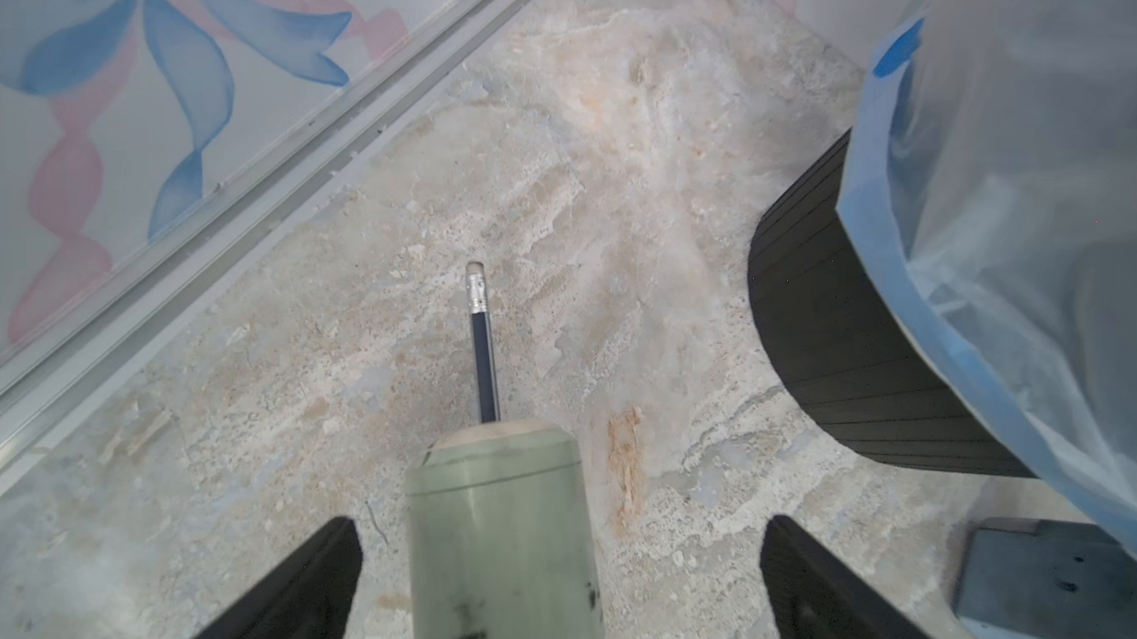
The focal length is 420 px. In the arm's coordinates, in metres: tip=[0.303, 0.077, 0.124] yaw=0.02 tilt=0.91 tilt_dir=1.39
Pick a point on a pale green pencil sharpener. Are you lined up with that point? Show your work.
Pale green pencil sharpener: at (498, 534)
Going straight down, the gripper lands at: (542, 523)
Offset right in the picture ~ -0.011 m
Offset up in the picture ~ -0.002 m
Picture right, in the arm's axes = (cos(yaw), sin(yaw)) = (cos(0.02), sin(0.02)) = (1.000, 0.020)
Picture up, in the arm's axes = (-sin(yaw), cos(yaw)) = (-0.020, 1.000)
Move = offset right * picture right + offset up * picture up = -0.011 * (1.000, 0.020) + (-0.002) * (-0.020, 1.000) = (-0.011, -0.002) m
New position = tip + move = (0.303, 0.077) + (-0.011, -0.002) = (0.292, 0.075) m
Distance to move = sqrt((-0.011)**2 + (-0.002)**2) = 0.011 m
Lined up (within 0.02 m)? 0.011 < 0.02, so yes
